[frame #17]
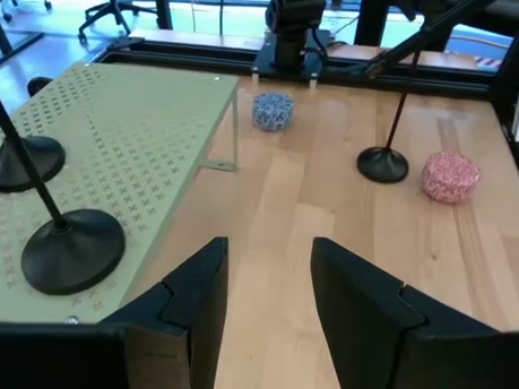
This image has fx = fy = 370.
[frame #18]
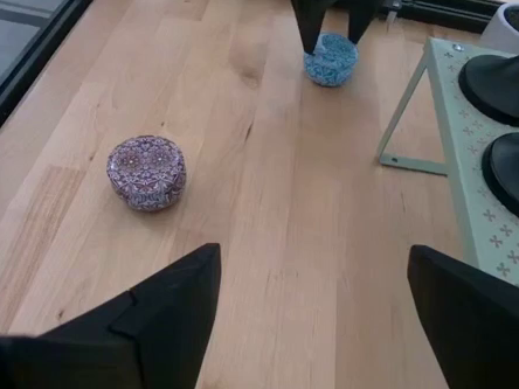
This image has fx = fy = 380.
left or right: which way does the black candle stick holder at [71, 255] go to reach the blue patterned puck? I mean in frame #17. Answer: Right.
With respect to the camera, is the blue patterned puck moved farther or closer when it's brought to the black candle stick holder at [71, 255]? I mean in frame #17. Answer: Closer.
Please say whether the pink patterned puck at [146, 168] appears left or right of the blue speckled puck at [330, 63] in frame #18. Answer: Left.
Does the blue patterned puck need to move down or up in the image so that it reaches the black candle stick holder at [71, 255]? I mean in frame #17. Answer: Down.
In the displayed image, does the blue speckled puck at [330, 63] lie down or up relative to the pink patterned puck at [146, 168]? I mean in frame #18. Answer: Up.
